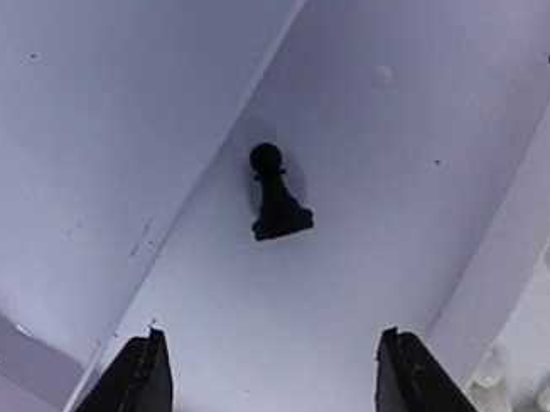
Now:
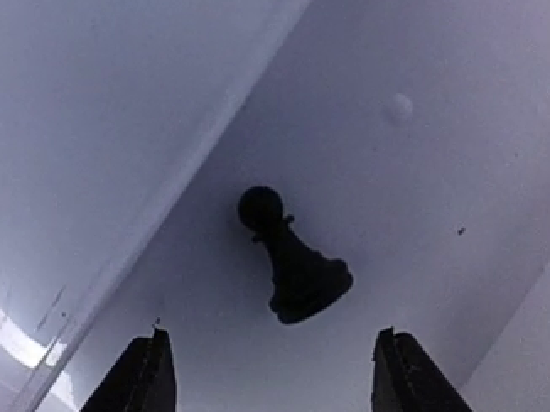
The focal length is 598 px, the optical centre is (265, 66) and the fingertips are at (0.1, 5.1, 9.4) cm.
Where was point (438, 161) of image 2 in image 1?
[413, 111]
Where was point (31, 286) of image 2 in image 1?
[124, 222]
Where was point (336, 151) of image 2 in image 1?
[334, 108]
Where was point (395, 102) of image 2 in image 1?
[377, 70]
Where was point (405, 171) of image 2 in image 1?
[388, 119]
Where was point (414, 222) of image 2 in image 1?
[397, 156]
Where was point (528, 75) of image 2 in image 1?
[480, 47]
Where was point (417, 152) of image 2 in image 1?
[397, 105]
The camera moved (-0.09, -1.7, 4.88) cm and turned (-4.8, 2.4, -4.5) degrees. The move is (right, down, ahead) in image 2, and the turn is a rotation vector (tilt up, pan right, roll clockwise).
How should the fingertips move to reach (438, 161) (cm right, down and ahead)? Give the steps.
Same point in image 1: (413, 111)
Lens distortion: small
Without the rotation = (413, 111) rotated by (4.8, -2.4, 4.5) degrees = (384, 71)
Parallax in y = 71 - 161 = -90 px
Pixels from centre = 71 - 66 = 5 px
Depth = (focal length × move down - pixels from centre × move ahead) / parallax = (598 × (-1.7) - 5 × 4.88) / (-90) = (-1016.6 - 24.4) / (-90) = -1041 / (-90) = 11.6 cm
Right of the camera ≈ 3.5 cm
Down from the camera ≈ 1.9 cm
Offset = (right, down, depth) - fingertips = (3.5, 1.9, 11.6) - (0.1, 5.1, 9.4) = (3.4, -3.2, 2.2) cm
Would the fingertips close on that exact spot? no
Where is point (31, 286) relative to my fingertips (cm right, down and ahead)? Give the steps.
Same point in image 1: (124, 222)
Lens distortion: too large to triangulate
Estimated depth ≈ 10.4 cm
Right of the camera ≈ -4.5 cm
Down from the camera ≈ 4.2 cm
Offset = (right, down, depth) - fingertips = (-4.5, 4.2, 10.4) - (0.1, 5.1, 9.4) = (-4.6, -0.9, 1.0) cm
Would the fingertips close on that exact spot? maybe
